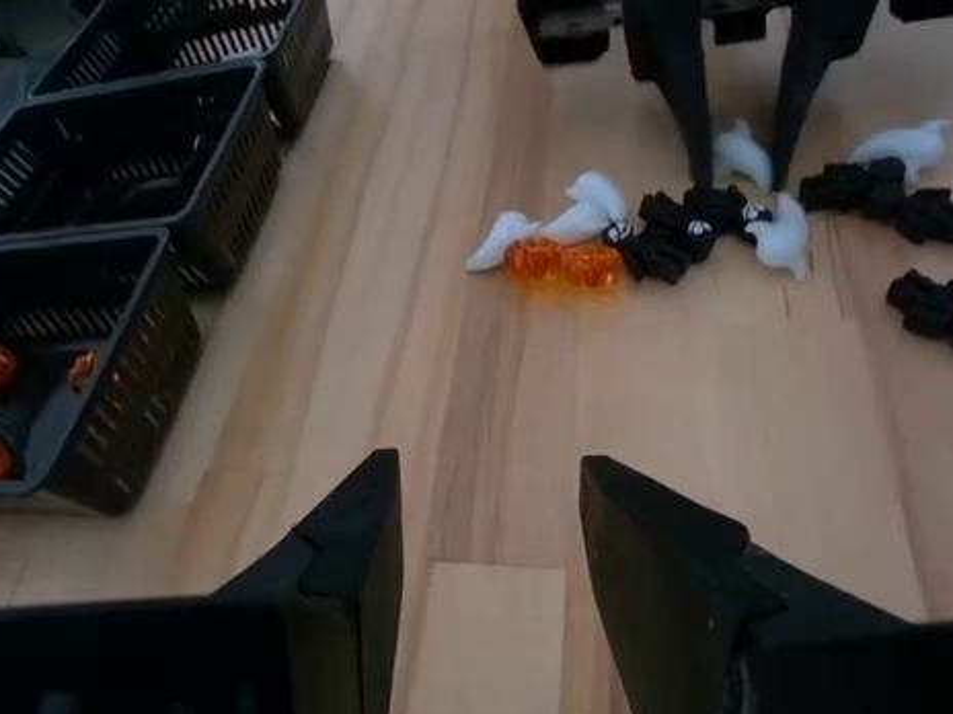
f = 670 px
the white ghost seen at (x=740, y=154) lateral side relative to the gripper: right
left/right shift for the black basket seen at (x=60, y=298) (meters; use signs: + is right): -0.185
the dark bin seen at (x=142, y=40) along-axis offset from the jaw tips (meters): 0.369
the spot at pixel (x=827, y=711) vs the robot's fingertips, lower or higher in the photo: lower
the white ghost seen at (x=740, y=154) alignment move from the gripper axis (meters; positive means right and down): 0.097, -0.048
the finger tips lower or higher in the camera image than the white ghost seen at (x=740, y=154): lower
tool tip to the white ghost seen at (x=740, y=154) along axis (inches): 6.9
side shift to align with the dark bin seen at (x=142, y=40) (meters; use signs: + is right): -0.217
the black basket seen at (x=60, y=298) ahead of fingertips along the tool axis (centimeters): 18.2
